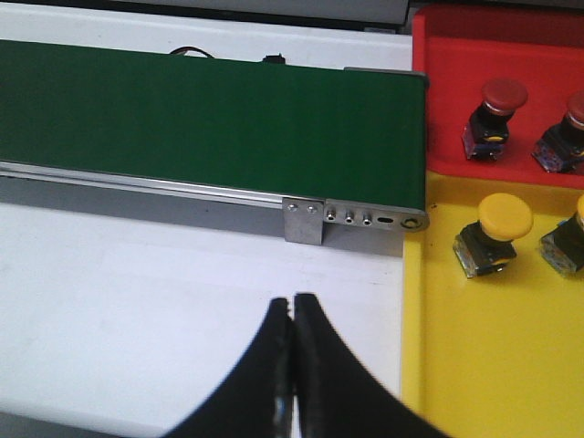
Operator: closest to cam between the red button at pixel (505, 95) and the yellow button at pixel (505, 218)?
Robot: The yellow button
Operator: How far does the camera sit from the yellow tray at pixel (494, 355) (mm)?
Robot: 343 mm
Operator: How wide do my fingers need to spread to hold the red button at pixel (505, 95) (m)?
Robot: 0.035 m
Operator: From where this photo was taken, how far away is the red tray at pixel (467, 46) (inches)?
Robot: 21.2 in
